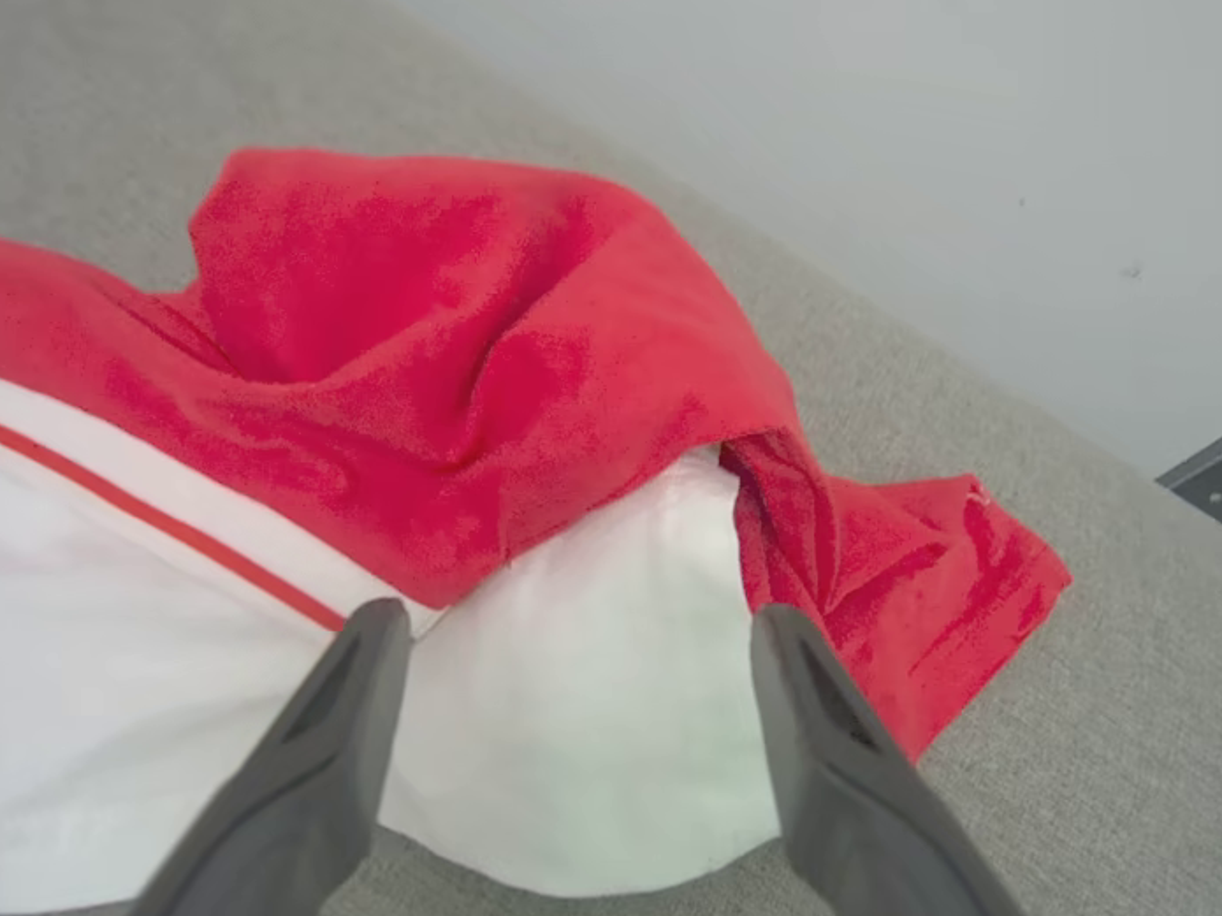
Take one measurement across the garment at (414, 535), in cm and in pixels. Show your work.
Physical span ≈ 14.3 cm
Edge pixels: (405, 160), (423, 842)
Apparent span = sqrt((423 - 405)^2 + (842 - 160)^2) = 682 px
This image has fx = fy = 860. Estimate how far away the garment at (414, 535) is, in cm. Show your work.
Depth = focal length * physical span / apparent span = 860 * 14.3 / 682 = 18.0 cm
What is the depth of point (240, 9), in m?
0.316
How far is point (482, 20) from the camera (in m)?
0.527
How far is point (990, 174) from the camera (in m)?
0.432
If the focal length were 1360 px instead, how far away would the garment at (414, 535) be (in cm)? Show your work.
Depth = focal length * physical span / apparent span = 1360 * 14.3 / 682 = 28.5 cm
